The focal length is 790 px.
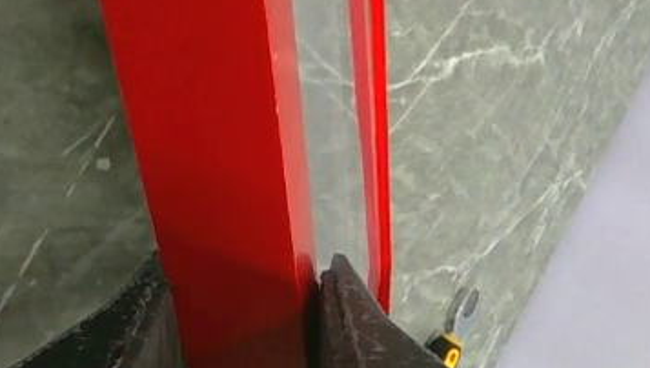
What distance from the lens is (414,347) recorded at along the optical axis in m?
0.097

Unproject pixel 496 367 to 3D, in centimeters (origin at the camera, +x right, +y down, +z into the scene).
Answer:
(18.0, 19.3, 84.2)

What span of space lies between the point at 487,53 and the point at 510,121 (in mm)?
88

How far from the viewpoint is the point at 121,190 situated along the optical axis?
0.365 metres

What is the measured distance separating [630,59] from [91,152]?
0.647 metres

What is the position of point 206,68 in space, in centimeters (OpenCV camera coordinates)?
(-1.6, -1.6, 10.5)

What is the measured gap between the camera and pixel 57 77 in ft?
1.042

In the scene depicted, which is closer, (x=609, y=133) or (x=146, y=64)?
(x=146, y=64)

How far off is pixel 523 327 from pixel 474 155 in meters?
0.308

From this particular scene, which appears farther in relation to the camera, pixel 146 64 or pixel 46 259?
pixel 46 259

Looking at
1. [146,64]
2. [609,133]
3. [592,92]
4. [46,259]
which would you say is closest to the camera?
[146,64]

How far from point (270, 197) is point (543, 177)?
671 mm

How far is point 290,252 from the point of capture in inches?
4.72

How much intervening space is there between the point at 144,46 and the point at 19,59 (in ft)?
0.730

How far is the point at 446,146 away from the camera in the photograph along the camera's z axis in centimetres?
58.9

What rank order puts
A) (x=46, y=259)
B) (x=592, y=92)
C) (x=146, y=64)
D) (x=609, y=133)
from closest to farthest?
(x=146, y=64), (x=46, y=259), (x=592, y=92), (x=609, y=133)

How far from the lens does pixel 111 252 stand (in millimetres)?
374

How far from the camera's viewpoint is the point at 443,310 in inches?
26.91

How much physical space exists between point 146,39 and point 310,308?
0.053 m

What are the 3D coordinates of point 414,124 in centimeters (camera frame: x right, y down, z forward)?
(6.1, -4.1, 54.2)

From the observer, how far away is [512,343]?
0.856 m

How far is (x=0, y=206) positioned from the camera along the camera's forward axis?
319 mm
